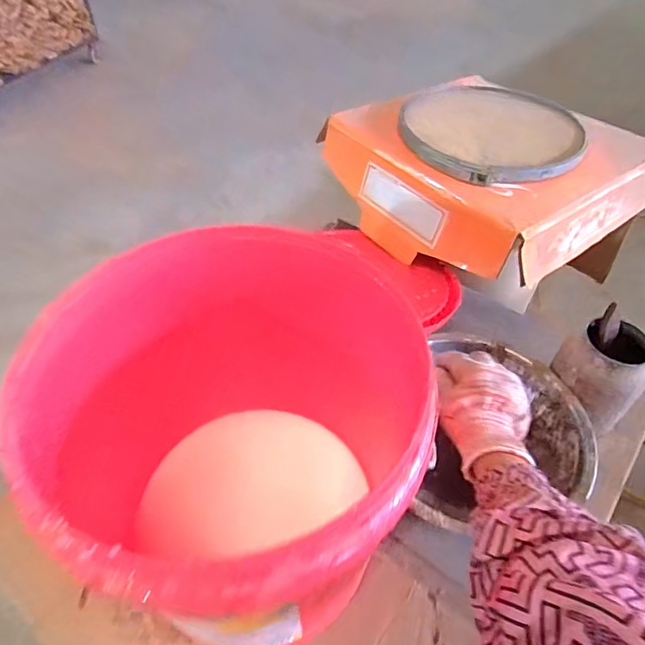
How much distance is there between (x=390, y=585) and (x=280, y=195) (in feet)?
6.45

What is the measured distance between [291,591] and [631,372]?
0.51m

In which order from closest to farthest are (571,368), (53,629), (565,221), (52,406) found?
(52,406)
(53,629)
(571,368)
(565,221)

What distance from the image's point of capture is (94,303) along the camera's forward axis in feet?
1.33

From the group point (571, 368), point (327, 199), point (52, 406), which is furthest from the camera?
point (327, 199)

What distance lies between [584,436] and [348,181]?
55.6 centimetres

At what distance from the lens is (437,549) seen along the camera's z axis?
1.891ft

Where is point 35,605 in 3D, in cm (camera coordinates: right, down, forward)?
(-30.5, 30.1, 52.6)

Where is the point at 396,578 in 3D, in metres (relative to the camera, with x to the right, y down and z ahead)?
(0.083, 0.286, 0.554)

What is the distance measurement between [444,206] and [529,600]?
57.0 centimetres

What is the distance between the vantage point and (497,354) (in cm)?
70.4

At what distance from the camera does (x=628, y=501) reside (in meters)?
1.69

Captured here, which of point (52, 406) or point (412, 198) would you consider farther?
point (412, 198)

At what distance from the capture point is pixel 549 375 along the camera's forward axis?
0.66 m

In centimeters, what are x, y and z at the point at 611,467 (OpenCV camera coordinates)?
(37.5, 18.8, 64.2)

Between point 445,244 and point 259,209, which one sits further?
point 259,209

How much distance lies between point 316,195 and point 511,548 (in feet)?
6.36

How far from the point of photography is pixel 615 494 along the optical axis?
0.63 m

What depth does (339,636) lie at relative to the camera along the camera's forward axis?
0.51m

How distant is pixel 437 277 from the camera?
2.634ft

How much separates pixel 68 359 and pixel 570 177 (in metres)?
0.75

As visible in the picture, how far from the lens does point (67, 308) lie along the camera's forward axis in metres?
0.38

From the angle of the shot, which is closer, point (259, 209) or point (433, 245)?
point (433, 245)
